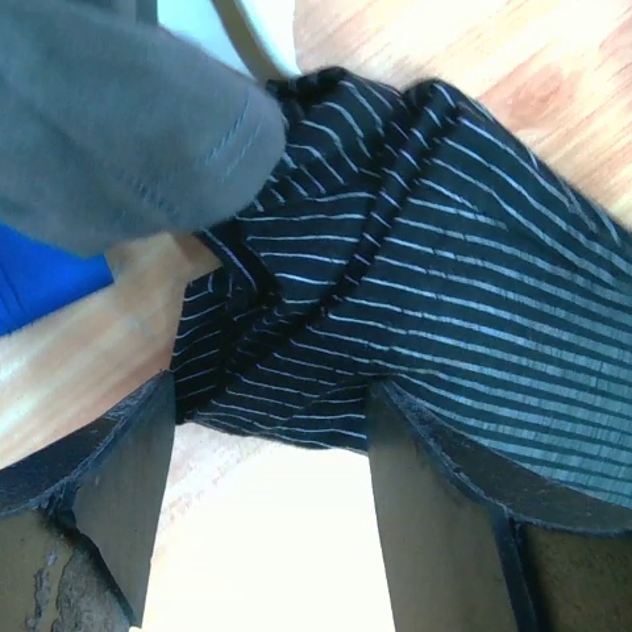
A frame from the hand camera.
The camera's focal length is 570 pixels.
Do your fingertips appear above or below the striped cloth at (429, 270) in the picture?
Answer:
below
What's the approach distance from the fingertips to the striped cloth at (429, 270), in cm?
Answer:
3 cm
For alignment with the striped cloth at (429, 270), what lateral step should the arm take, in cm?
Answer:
4 cm right
